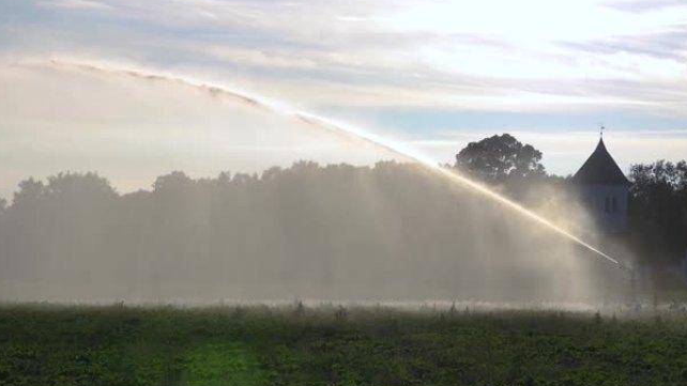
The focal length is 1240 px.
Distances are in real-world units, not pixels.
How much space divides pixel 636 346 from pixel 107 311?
1629 centimetres

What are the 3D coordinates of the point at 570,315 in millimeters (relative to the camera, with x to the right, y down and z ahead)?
(7490, 4054, 41001)

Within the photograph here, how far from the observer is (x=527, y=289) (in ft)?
236

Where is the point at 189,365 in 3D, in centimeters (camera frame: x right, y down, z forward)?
(-392, 440, 3173)

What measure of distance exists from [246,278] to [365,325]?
43327mm

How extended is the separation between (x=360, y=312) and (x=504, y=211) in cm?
3402

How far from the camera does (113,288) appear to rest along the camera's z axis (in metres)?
74.9

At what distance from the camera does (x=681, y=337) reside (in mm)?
36199

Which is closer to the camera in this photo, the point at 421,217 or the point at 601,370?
the point at 601,370

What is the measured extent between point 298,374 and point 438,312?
35.5 ft

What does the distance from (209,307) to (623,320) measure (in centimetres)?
1392

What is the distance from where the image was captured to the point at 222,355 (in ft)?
108

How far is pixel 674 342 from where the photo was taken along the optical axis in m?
35.1

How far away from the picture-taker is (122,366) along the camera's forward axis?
31788 millimetres

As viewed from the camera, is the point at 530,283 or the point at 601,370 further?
the point at 530,283

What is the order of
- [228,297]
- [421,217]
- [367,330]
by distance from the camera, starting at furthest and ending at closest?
[421,217], [228,297], [367,330]

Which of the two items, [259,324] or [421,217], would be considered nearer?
[259,324]

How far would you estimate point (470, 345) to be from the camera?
3411 cm

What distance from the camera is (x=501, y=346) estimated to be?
3433 cm

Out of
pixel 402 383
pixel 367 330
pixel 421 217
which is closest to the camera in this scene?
pixel 402 383

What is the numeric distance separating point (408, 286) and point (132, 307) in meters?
35.4

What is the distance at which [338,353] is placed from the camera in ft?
108

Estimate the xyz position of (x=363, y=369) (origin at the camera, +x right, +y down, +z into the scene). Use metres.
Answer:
(0.50, 4.45, 31.35)
